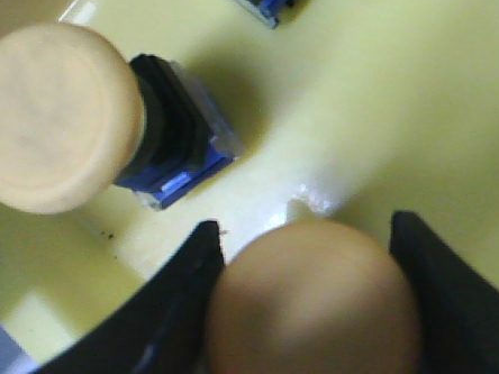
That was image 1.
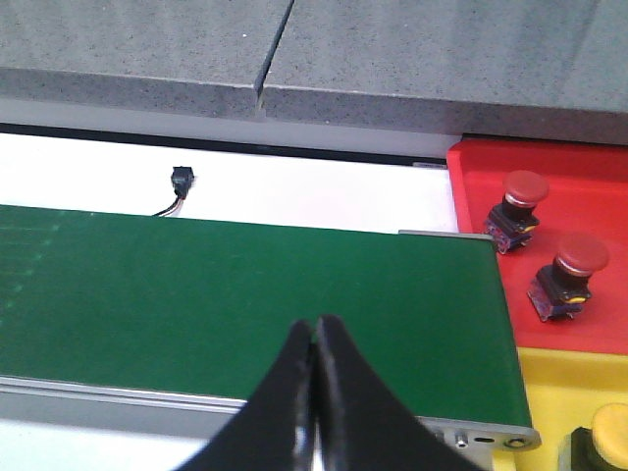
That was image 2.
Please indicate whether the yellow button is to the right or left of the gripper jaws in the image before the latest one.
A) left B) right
A) left

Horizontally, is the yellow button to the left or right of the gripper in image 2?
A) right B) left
A) right

